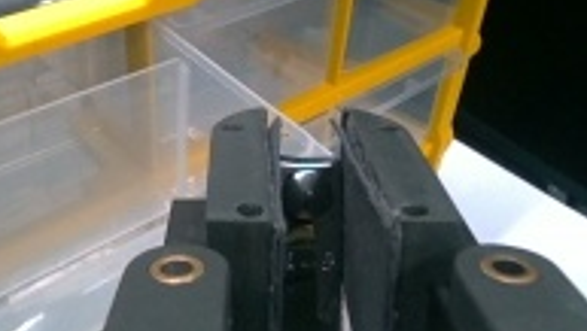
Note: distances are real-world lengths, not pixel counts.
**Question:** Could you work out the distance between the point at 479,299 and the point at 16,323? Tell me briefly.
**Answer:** Around 0.204 m, point to point.

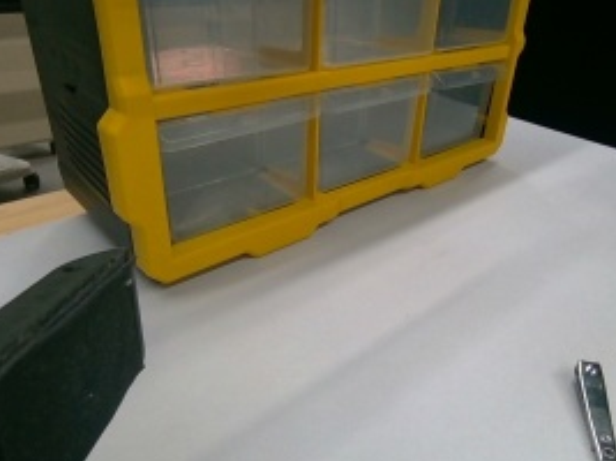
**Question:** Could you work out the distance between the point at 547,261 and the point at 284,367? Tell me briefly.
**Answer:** Around 0.218 m, point to point.

